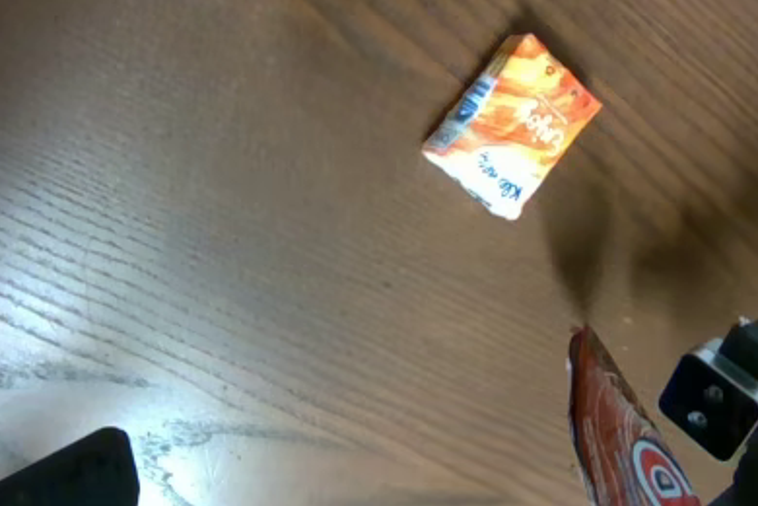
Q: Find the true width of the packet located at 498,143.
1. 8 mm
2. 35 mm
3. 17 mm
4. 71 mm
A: 4
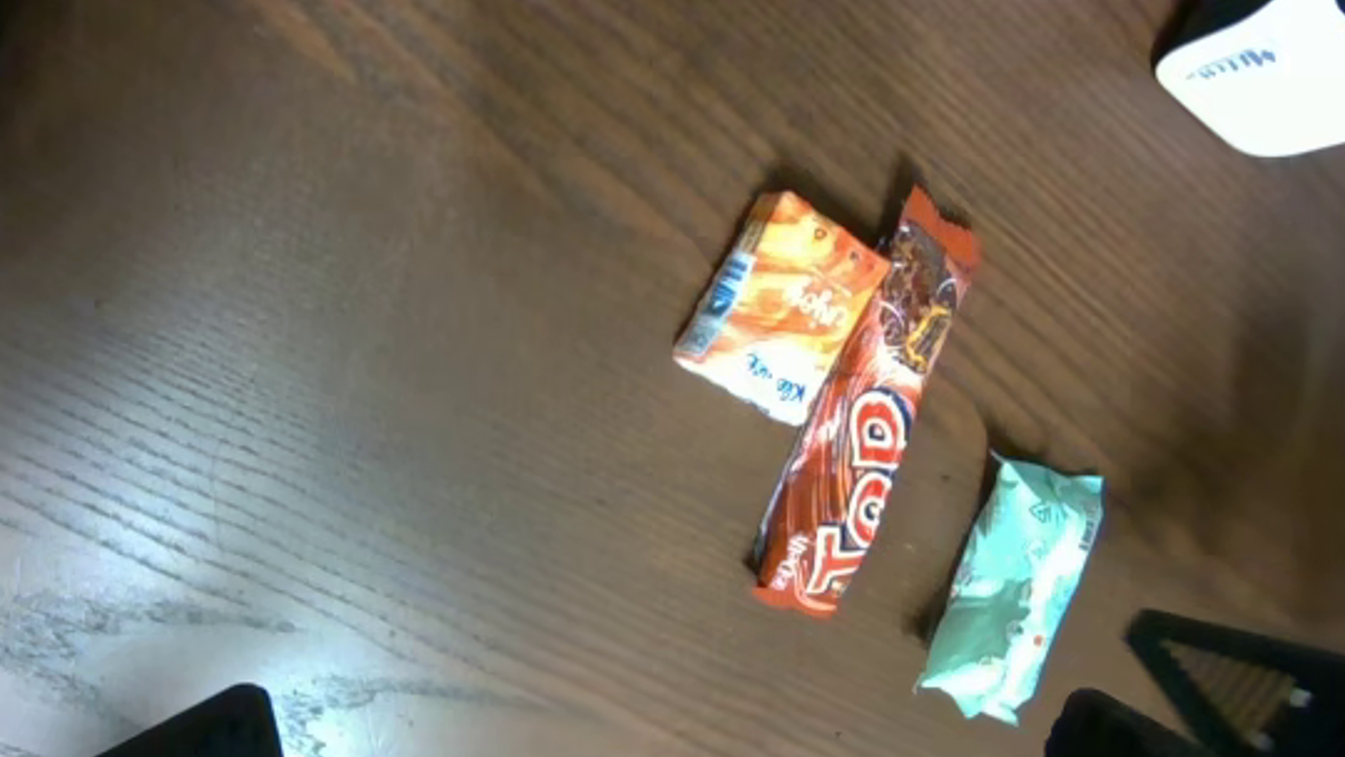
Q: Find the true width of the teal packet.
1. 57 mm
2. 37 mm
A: 1
